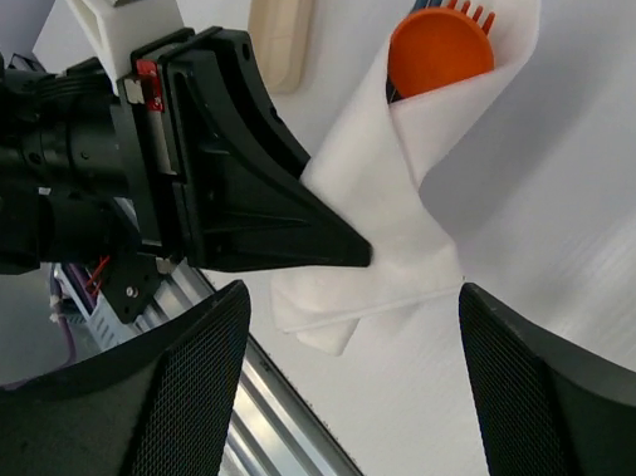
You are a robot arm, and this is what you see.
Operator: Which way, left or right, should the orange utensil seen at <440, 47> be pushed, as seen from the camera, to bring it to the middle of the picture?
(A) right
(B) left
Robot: B
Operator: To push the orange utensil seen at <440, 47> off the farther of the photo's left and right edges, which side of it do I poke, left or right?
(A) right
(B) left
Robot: A
